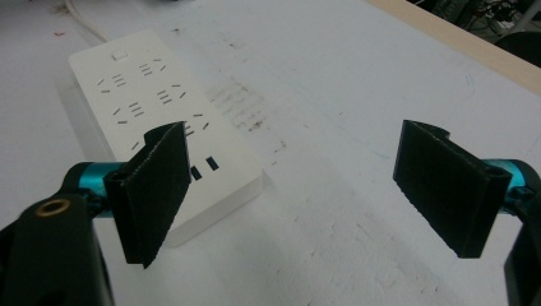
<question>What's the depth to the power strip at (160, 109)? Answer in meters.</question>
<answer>Approximately 0.232m.</answer>
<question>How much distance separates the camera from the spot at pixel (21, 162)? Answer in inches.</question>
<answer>Approximately 9.2in.</answer>
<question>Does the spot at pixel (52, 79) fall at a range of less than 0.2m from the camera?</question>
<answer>No.</answer>
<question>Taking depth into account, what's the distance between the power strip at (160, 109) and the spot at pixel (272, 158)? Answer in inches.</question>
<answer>Approximately 4.1in.</answer>
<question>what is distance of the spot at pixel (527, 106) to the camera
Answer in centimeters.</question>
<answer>Approximately 28.4cm.</answer>
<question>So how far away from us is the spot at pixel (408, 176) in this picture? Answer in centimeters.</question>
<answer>Approximately 10.2cm.</answer>
